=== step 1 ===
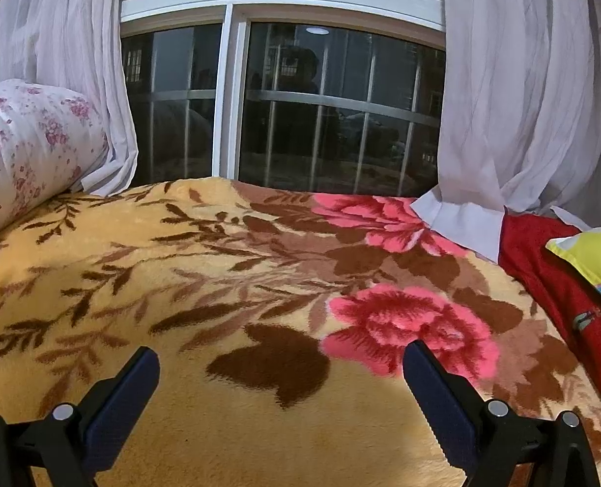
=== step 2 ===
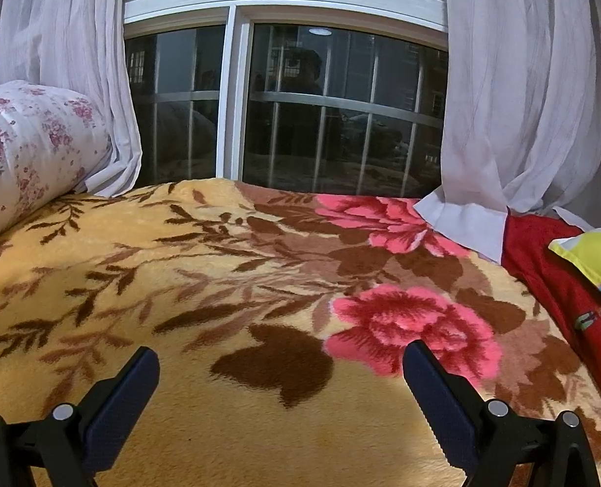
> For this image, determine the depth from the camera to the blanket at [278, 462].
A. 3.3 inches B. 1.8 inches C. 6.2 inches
C.
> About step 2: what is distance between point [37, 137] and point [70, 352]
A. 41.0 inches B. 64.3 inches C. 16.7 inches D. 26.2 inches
C.
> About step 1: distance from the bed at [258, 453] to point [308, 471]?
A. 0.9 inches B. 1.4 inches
B.
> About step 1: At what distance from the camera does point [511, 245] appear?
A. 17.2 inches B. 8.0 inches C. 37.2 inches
A.
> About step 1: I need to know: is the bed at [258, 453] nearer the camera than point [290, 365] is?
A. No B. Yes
B.
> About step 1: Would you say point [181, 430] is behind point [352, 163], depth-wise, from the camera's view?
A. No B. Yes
A.
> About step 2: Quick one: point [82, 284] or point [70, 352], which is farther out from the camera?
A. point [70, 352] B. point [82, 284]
B.
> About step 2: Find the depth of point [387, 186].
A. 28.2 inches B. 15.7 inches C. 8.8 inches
A.
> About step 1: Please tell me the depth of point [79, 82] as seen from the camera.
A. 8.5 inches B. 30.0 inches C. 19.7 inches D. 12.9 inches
C.
